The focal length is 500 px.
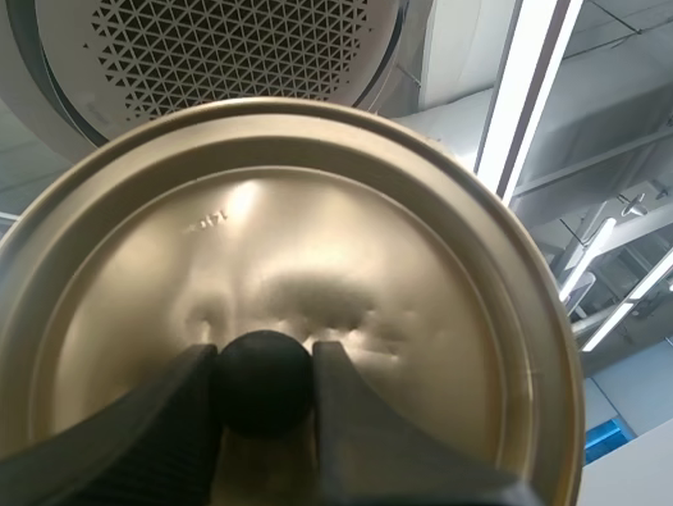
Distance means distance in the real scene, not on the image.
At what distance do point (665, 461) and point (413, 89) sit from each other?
6.236 feet

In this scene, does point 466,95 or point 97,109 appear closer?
point 97,109

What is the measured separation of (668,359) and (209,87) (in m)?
5.25

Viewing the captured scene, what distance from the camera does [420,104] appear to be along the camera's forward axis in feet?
7.19

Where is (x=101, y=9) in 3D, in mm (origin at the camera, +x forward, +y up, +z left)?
(937, 466, 450)

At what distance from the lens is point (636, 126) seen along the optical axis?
89.30 inches

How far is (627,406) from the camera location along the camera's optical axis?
4669 mm

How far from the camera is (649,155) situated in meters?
2.45

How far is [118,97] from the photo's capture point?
107.9cm

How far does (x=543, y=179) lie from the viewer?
2197 millimetres

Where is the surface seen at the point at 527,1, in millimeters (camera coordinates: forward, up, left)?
(1329, 672, -512)

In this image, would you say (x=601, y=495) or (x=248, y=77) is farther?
(x=248, y=77)

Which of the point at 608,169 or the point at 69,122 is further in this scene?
the point at 608,169

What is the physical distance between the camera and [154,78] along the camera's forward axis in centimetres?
107.6

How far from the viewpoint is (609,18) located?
2.42 metres

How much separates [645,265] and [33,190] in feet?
14.80

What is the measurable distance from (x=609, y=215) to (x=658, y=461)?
313.3 cm

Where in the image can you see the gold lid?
(296, 229)
